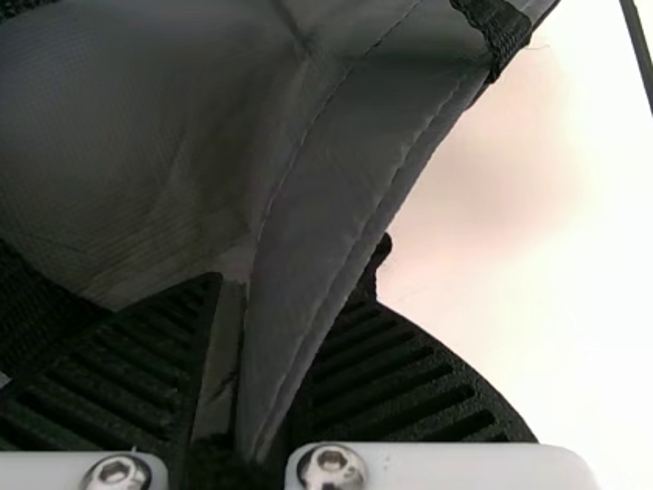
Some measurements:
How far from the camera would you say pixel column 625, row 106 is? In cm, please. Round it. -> about 48 cm
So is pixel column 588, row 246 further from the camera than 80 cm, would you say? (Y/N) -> N
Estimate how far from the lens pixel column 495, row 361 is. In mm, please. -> about 384 mm
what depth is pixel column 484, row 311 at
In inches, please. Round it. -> about 15 in
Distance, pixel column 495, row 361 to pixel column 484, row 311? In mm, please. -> about 32 mm
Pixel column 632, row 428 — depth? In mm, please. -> about 419 mm
